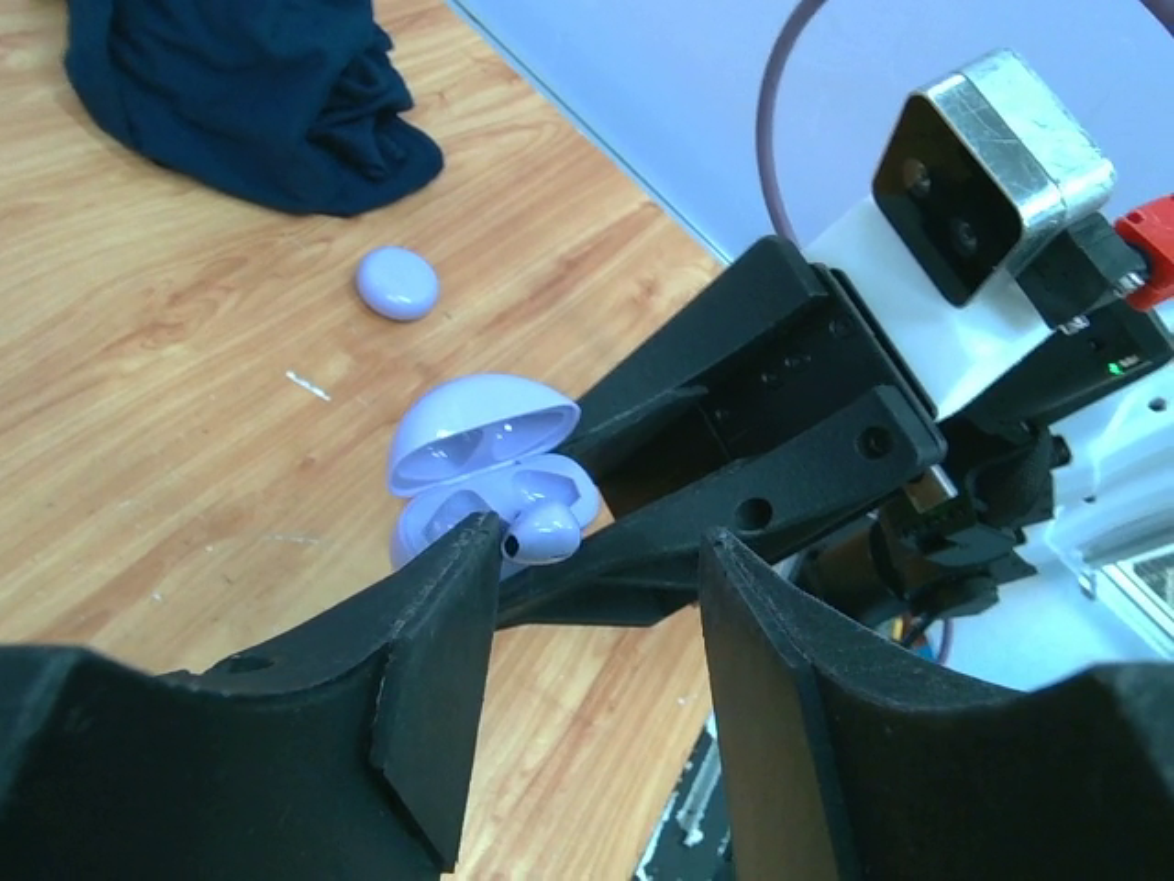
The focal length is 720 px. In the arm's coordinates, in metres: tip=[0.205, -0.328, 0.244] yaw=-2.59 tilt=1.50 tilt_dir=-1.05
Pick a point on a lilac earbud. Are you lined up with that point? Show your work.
Lilac earbud: pixel (543, 536)
Where the gripper would land if lowered vertically: (542, 583)
Error right in the picture ≈ -0.006 m
Error up in the picture ≈ 0.004 m
Picture right, in the arm's axes = (cos(yaw), sin(yaw)) = (cos(-2.59), sin(-2.59)) = (-0.852, -0.524)
Picture up, in the arm's axes = (-sin(yaw), cos(yaw)) = (0.524, -0.852)
Move = error right × picture right + error up × picture up = -0.006 × (-0.852, -0.524) + 0.004 × (0.524, -0.852) = (0.007, 0.000) m
Goal = tip + move = (0.205, -0.328) + (0.007, 0.000) = (0.212, -0.328) m
Length of the move = √(0.007² + 0.000²) = 0.007 m
Lined up (within 0.02 m)? 0.007 < 0.02, so yes
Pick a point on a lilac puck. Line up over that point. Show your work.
Lilac puck: pixel (397, 283)
Where the gripper would land if lowered vertically: (542, 583)
Error right in the picture ≈ -0.038 m
Error up in the picture ≈ 0.256 m
Picture right, in the arm's axes = (cos(yaw), sin(yaw)) = (cos(-2.59), sin(-2.59)) = (-0.852, -0.524)
Picture up, in the arm's axes = (-sin(yaw), cos(yaw)) = (0.524, -0.852)
Move = error right × picture right + error up × picture up = -0.038 × (-0.852, -0.524) + 0.256 × (0.524, -0.852) = (0.167, -0.198) m
Goal = tip + move = (0.205, -0.328) + (0.167, -0.198) = (0.372, -0.526) m
Length of the move = √(0.167² + (-0.198)²) = 0.259 m
Lined up to begin with (within 0.02 m)? 0.259 ≥ 0.02, so no
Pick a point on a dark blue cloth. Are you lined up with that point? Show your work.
Dark blue cloth: pixel (270, 100)
Where the gripper would land if lowered vertically: (542, 583)
Error right in the picture ≈ -0.132 m
Error up in the picture ≈ 0.310 m
Picture right, in the arm's axes = (cos(yaw), sin(yaw)) = (cos(-2.59), sin(-2.59)) = (-0.852, -0.524)
Picture up, in the arm's axes = (-sin(yaw), cos(yaw)) = (0.524, -0.852)
Move = error right × picture right + error up × picture up = -0.132 × (-0.852, -0.524) + 0.310 × (0.524, -0.852) = (0.275, -0.195) m
Goal = tip + move = (0.205, -0.328) + (0.275, -0.195) = (0.480, -0.523) m
Length of the move = √(0.275² + (-0.195)²) = 0.337 m
Lined up (within 0.02 m)? 0.337 ≥ 0.02, so no
